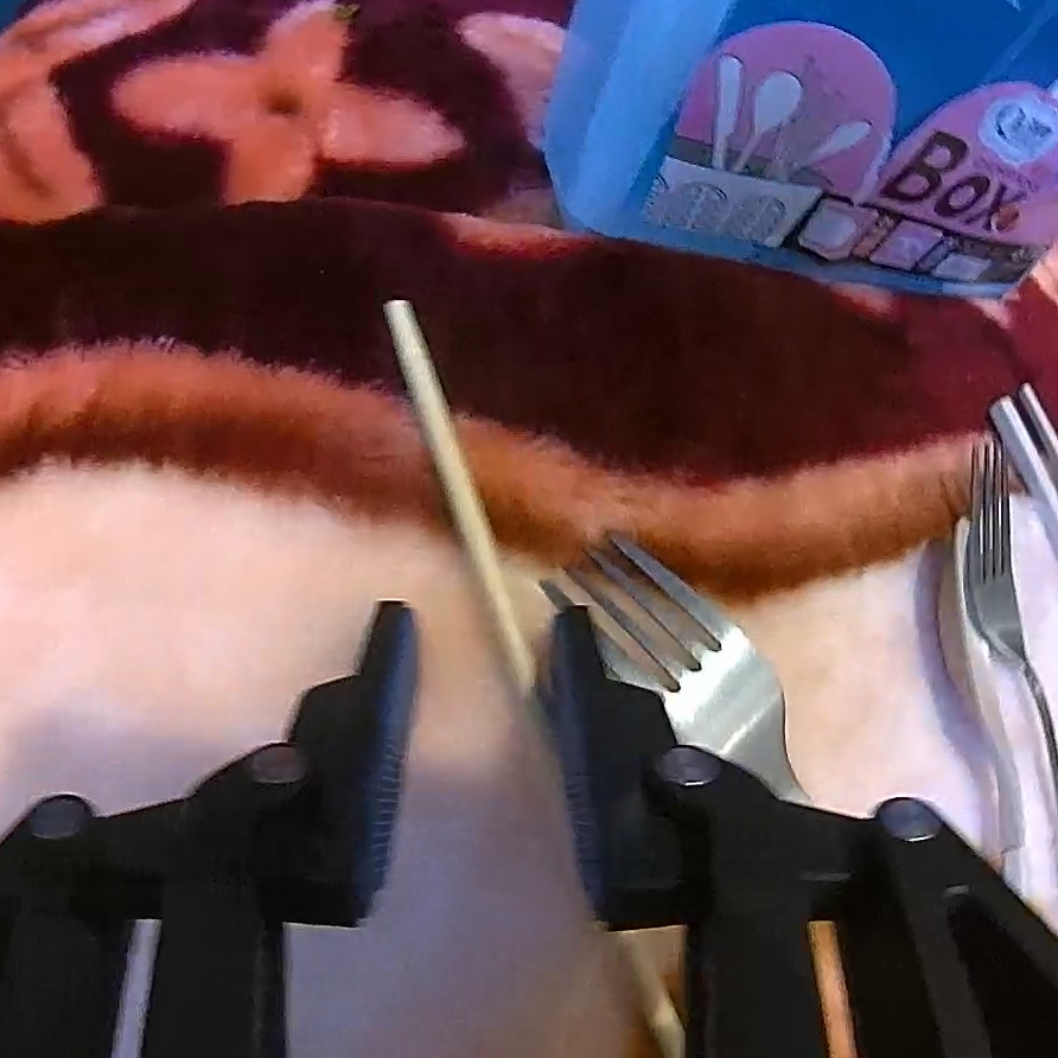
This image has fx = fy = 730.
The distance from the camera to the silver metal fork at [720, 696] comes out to 126 mm.
